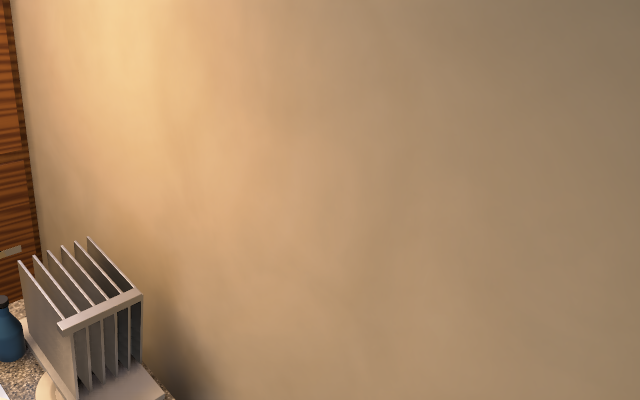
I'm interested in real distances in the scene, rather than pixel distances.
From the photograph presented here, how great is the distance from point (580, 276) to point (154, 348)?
5.044ft

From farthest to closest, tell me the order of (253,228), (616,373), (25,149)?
(25,149), (253,228), (616,373)

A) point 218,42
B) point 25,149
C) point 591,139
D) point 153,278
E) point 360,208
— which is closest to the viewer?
point 591,139

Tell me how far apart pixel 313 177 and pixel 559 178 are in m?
0.469

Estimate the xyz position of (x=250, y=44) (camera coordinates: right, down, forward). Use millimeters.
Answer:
(-141, -314, 1018)

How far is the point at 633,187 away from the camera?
0.630 metres

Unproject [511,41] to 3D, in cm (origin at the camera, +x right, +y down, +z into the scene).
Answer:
(25.7, -21.3, 67.7)

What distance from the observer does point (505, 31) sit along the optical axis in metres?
0.678

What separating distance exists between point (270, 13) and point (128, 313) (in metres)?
0.816

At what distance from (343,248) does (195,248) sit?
0.563m

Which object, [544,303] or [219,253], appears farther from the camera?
[219,253]

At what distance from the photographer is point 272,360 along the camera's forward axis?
1.314m

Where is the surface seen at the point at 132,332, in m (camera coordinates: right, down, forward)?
(-0.517, 0.366, 1.389)

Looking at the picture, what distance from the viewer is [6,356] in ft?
4.449

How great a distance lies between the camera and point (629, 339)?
68.9 cm

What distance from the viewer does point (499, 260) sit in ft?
2.578

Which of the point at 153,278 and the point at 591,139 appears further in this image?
the point at 153,278

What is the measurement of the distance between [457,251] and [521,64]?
1.025ft

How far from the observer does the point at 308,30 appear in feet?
2.974

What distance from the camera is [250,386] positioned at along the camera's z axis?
1433 millimetres

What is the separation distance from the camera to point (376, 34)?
2.671ft

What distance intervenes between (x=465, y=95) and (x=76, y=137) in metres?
1.448

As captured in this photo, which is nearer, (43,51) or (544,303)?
(544,303)
